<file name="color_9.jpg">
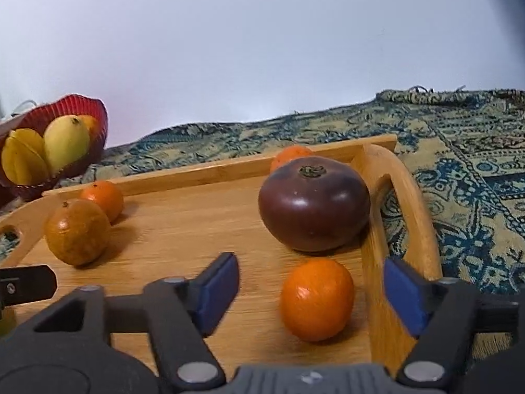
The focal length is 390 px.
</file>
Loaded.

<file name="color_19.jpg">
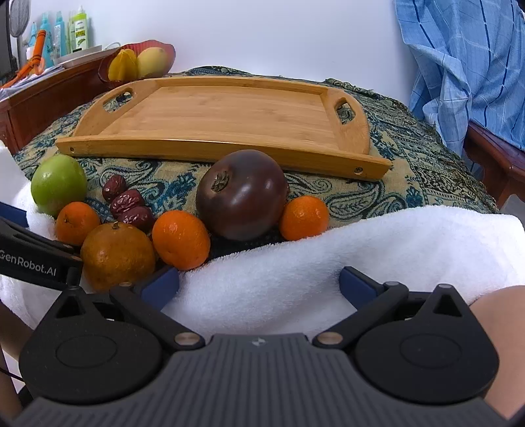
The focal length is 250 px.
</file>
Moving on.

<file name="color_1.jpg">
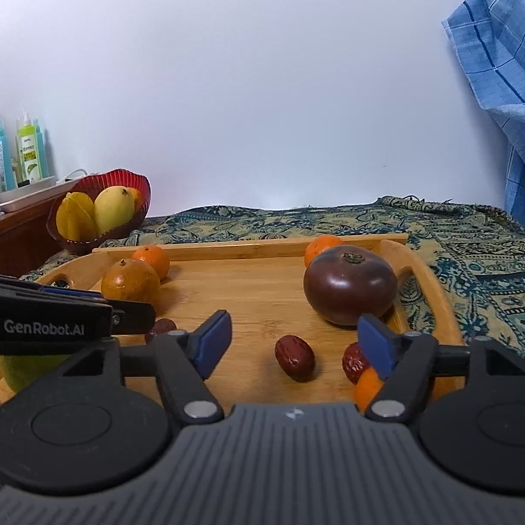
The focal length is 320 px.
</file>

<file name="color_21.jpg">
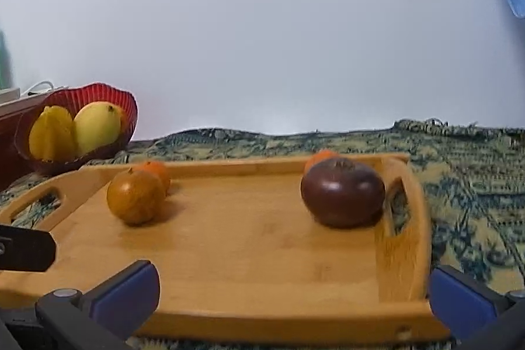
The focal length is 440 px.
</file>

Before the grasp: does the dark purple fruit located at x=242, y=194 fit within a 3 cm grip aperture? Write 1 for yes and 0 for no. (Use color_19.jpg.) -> 0
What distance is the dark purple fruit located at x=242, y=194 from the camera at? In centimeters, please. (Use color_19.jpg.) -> 14.5
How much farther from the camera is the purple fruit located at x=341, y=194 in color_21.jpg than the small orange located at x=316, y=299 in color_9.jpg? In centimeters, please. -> 17.0
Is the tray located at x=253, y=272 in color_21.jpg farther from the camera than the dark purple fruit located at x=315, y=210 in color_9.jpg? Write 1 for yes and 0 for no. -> 1
